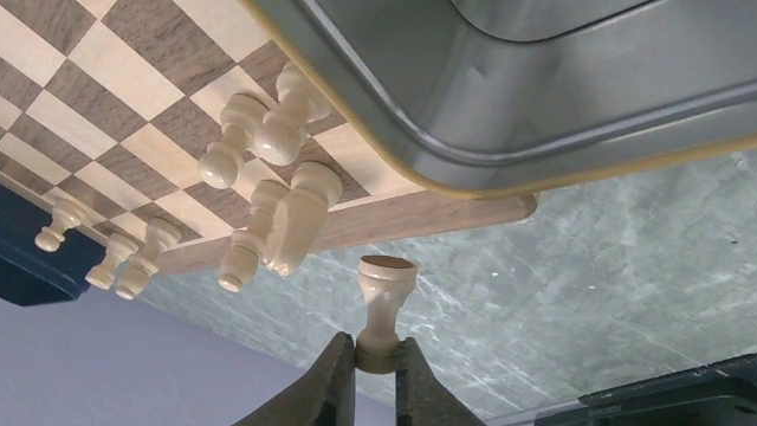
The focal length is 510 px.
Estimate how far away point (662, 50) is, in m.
0.099
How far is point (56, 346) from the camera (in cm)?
51.6
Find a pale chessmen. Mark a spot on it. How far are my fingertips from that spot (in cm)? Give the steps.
Where the fingertips would meet: at (380, 338), depth: about 14.9 cm
Pale chessmen: at (161, 232), depth: about 25.5 cm
Ahead = object depth - fingertip depth = 25.5 - 14.9 = 10.6 cm
Right of the fingertips: about -11.5 cm
Down from the fingertips: about -4.0 cm
Straight-line distance = sqrt(ahead^2 + right^2 + down^2) = sqrt(10.6^2 + (-11.5)^2 + (-4.0)^2) = 16.1 cm
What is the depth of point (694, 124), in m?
0.083
